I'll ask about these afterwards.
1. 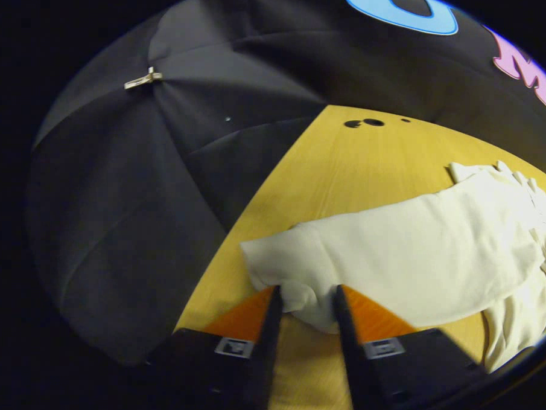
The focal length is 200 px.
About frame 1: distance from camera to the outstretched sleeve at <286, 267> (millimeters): 143
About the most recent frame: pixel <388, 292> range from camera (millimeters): 117
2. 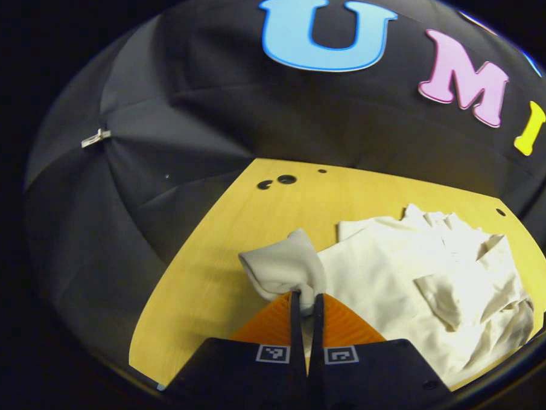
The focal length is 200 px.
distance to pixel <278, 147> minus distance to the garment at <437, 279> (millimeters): 395
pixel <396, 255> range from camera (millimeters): 271
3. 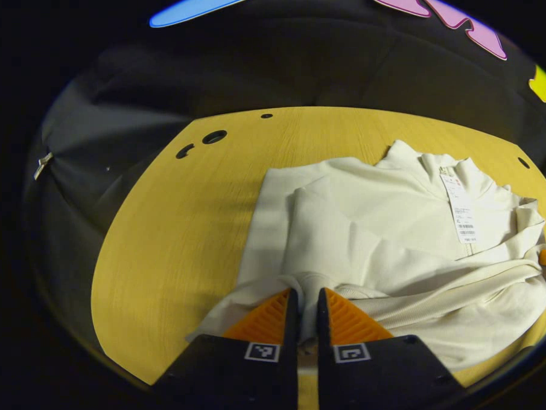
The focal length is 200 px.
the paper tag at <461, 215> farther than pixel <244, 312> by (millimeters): 27
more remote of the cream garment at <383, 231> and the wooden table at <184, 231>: wooden table
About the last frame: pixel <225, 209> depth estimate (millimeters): 238
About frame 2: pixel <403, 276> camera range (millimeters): 229
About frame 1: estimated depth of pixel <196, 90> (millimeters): 398
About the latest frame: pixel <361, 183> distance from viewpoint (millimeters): 212
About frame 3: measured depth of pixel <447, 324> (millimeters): 82
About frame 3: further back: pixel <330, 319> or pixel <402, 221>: pixel <402, 221>
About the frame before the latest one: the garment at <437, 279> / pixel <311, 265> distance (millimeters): 235
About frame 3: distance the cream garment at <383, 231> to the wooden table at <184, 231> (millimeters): 233
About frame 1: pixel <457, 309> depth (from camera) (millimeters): 82
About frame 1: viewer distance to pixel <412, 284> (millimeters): 116
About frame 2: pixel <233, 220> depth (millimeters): 402
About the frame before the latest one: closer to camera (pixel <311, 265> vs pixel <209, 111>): pixel <311, 265>
